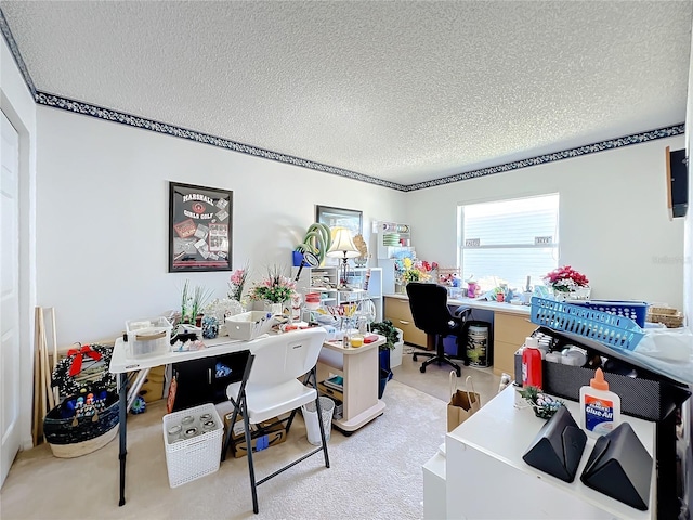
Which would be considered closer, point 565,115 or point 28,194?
point 28,194

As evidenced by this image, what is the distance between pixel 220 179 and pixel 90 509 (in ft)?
8.37

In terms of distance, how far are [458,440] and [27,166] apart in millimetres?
2882

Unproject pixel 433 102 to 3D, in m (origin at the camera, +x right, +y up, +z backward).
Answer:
(0.65, 1.17, -2.20)

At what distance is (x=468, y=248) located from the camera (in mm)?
4152

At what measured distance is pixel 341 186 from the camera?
3.99m

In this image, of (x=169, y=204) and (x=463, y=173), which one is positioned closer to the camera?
(x=169, y=204)

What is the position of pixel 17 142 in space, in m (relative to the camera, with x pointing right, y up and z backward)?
(-2.11, 0.75, -1.89)

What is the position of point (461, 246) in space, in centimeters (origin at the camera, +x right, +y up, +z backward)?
(165, 19, -421)

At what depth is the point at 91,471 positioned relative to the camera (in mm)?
1731

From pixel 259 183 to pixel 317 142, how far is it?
790 mm

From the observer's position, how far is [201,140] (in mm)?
2844

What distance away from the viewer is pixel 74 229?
2281mm

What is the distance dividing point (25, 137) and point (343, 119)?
7.18 feet

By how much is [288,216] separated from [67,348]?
7.33 feet

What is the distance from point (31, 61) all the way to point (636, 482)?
3233 millimetres

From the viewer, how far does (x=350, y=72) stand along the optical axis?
183 cm

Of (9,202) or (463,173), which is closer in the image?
(9,202)

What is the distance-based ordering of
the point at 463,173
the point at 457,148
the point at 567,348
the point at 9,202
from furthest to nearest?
the point at 463,173, the point at 457,148, the point at 9,202, the point at 567,348

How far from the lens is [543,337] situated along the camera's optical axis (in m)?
1.35

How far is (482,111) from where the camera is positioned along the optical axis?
2.33 m

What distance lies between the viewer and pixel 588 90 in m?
2.02

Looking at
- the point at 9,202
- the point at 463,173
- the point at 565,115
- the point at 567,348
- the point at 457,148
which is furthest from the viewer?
the point at 463,173
